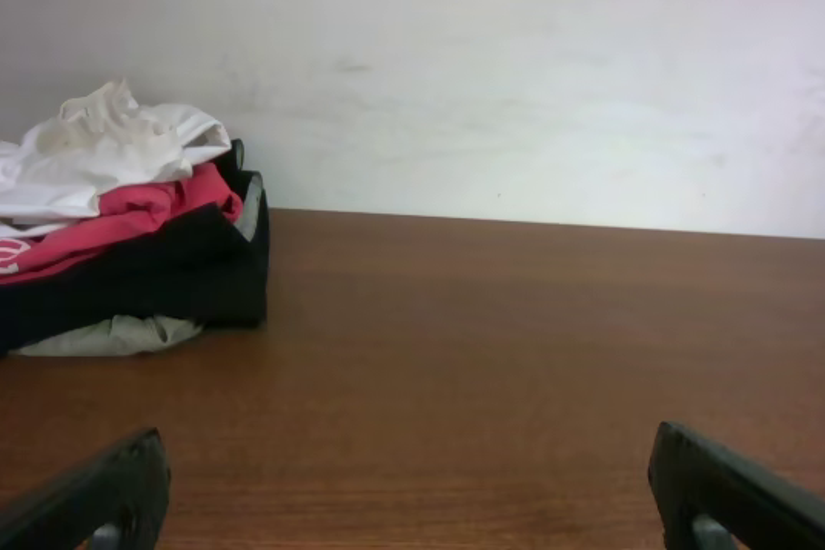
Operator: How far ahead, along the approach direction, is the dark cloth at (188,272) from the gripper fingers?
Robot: 27.9 centimetres.
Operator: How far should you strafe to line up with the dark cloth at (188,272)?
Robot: 17.7 centimetres to the left.
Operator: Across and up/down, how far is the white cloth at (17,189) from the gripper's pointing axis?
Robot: 30.8 centimetres to the left / 3.7 centimetres down.
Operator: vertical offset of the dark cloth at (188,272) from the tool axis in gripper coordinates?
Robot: 9.7 centimetres down.
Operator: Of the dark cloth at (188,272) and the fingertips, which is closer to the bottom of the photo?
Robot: The fingertips.
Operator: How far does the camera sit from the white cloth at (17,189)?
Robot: 38.4 centimetres.
